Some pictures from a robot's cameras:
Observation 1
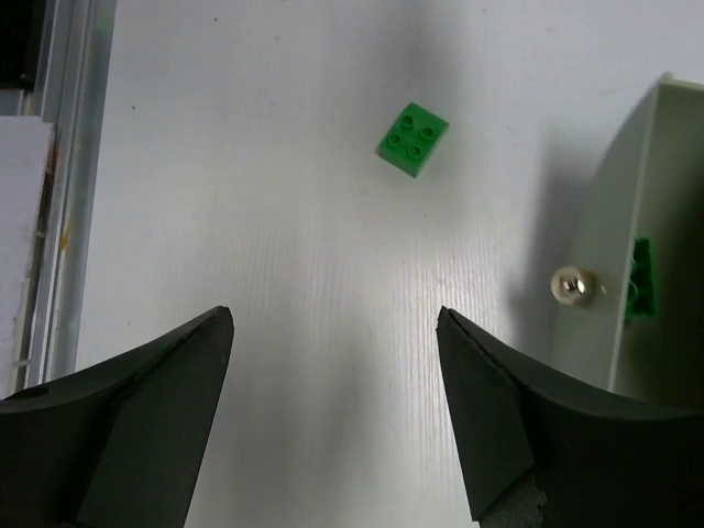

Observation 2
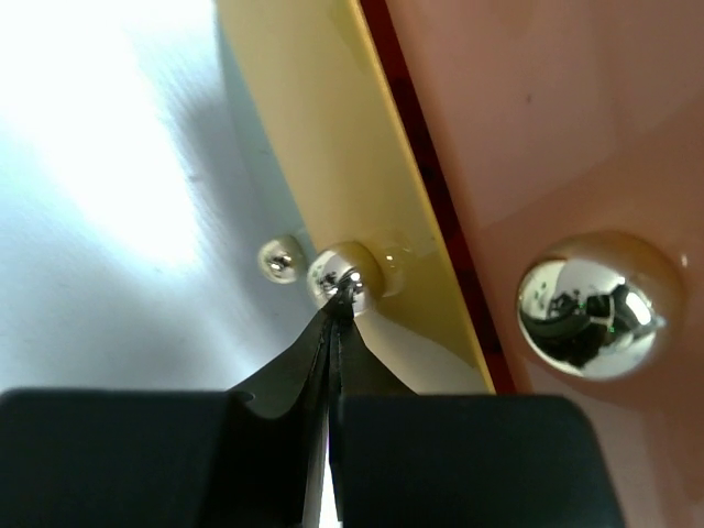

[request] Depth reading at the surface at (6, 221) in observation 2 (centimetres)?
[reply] About 20.5cm.
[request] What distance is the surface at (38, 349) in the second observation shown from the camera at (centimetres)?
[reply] Maybe 21.4cm.
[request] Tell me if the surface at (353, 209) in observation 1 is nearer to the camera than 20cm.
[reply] No
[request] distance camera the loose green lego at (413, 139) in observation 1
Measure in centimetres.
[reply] Approximately 29.6cm.
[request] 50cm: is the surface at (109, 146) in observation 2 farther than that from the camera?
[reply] No
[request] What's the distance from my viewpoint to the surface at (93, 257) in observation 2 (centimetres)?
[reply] Roughly 22.1cm.
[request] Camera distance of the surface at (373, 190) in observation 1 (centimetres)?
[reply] It's about 31.1cm away.
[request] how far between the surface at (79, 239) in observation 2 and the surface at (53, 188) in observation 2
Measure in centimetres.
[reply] 2.8cm
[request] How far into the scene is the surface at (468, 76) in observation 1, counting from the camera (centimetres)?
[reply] It's roughly 32.1cm from the lens.
